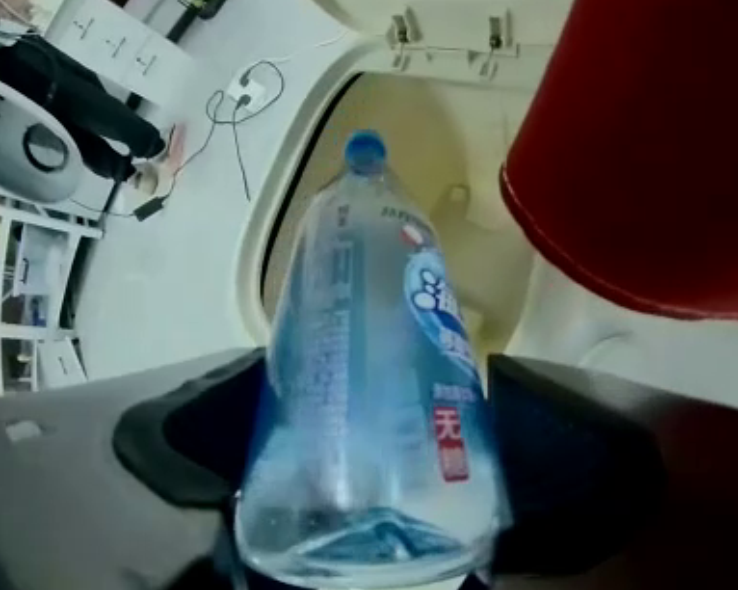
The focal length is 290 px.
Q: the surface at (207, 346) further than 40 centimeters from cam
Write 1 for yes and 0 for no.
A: 1
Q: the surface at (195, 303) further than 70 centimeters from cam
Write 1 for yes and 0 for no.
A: 1
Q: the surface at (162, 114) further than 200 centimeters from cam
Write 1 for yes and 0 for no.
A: 0
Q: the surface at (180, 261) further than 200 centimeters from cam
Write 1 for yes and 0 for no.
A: 0
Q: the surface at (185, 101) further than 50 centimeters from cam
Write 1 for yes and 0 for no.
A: 1
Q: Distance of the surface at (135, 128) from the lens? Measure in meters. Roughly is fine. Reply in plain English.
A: The range from the camera to the surface at (135, 128) is 0.77 meters.
